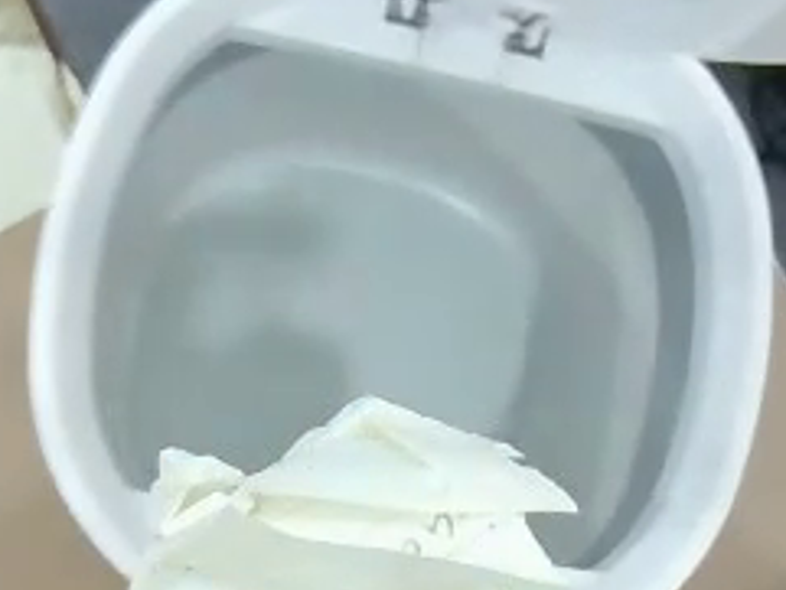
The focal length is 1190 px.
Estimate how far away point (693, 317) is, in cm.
23.6
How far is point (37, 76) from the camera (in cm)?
103.4
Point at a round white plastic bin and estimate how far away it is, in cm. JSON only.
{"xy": [386, 298], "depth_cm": 30.7}
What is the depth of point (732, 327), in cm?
22.2
